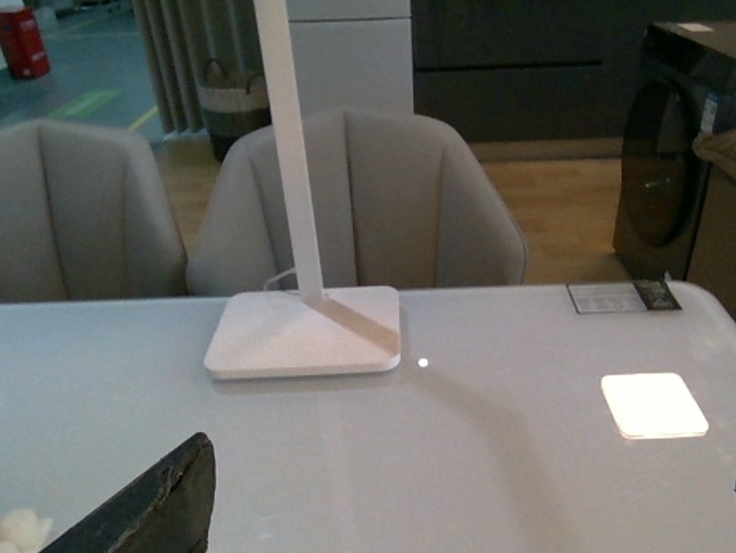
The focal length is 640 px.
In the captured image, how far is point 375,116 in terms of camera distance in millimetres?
1042

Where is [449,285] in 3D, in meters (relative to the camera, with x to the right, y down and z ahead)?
(0.134, 0.015, 1.033)

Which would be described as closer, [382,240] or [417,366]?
[417,366]

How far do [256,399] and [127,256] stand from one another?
0.458 metres

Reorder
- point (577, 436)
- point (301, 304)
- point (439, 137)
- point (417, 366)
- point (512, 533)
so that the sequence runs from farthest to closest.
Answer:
point (439, 137) > point (301, 304) > point (417, 366) > point (577, 436) > point (512, 533)

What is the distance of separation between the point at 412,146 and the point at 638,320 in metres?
0.452

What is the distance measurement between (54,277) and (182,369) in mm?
448

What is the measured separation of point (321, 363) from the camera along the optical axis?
709 mm

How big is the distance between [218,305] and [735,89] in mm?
1509

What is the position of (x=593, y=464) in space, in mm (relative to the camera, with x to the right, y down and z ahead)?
(212, 177, 568)

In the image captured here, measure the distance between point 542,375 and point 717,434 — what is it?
0.614ft

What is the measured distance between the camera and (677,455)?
56.9cm

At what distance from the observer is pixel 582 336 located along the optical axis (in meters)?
0.750

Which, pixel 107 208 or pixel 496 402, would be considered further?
pixel 107 208

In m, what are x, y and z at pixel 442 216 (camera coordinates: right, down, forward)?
(0.121, -0.095, 1.024)

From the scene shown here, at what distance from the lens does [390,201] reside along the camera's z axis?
103.6 centimetres

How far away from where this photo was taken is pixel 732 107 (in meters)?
1.664

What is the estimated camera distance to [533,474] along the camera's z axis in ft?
1.853

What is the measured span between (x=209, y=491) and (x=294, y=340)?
657 mm

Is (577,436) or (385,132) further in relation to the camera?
(385,132)

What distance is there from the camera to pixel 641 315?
2.566 ft

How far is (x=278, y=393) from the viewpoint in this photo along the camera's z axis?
0.701 m

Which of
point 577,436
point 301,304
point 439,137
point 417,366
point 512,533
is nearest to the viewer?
point 512,533
